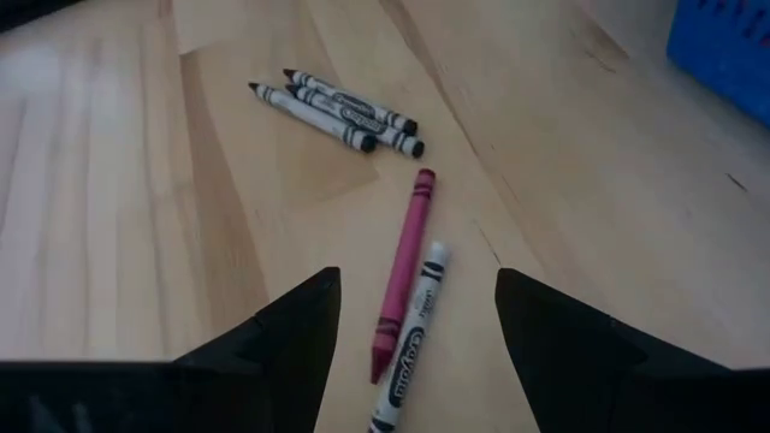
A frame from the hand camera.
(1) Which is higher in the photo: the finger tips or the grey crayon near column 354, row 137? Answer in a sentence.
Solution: The grey crayon near column 354, row 137 is higher in the photo.
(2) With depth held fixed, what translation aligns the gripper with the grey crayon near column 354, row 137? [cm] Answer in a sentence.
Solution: You'd go 2.7cm left and 2.8cm up.
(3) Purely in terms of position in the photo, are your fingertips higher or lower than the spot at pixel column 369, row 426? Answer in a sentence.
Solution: In the photo, the fingertips appear higher than the spot at pixel column 369, row 426.
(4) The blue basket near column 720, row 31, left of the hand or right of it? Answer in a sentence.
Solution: It's right for the blue basket.
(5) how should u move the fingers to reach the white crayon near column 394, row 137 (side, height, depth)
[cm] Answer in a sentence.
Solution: Travel 0.7cm left, 2.8cm up and 9.4cm forward.
